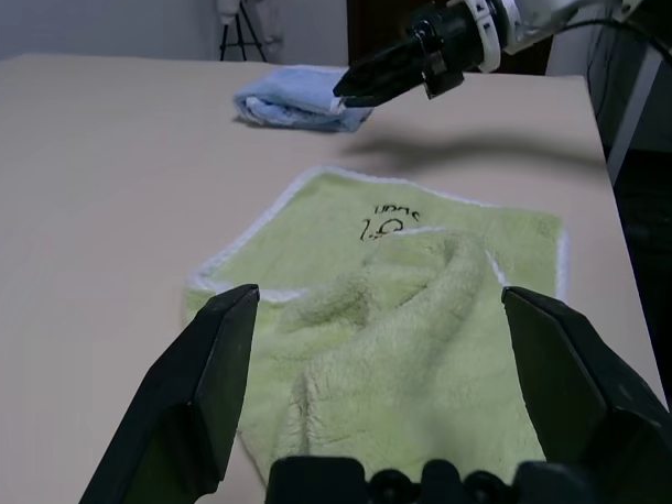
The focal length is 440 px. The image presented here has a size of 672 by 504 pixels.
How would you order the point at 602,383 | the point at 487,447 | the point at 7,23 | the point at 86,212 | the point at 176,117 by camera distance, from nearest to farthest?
the point at 602,383 → the point at 487,447 → the point at 86,212 → the point at 176,117 → the point at 7,23

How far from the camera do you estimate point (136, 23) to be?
166.8 cm

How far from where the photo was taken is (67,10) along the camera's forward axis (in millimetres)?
1359

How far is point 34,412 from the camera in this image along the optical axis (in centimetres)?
22.2

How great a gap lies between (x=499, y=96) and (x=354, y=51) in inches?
74.76

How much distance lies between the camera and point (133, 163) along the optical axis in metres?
0.47

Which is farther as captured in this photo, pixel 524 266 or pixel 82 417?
pixel 524 266

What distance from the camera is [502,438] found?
0.633 ft

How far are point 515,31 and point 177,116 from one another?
0.44 meters

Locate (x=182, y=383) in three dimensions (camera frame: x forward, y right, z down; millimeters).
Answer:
(77, -27, 23)

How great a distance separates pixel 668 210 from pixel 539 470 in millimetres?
1885

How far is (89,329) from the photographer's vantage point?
0.881 feet

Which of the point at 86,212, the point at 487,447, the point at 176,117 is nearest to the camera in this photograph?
the point at 487,447

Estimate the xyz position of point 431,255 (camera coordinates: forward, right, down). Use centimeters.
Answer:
(29.6, 6.4, 0.3)

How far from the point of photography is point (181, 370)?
0.08m

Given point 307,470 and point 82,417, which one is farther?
point 82,417

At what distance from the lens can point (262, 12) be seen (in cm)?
230.7

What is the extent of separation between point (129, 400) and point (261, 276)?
111 millimetres

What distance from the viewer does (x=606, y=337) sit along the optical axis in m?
0.25

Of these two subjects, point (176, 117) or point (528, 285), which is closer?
point (528, 285)

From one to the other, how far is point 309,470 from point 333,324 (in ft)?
0.66

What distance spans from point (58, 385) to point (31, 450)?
0.04 metres

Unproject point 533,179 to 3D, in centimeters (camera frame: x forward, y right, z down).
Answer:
(40.5, 18.4, -6.7)
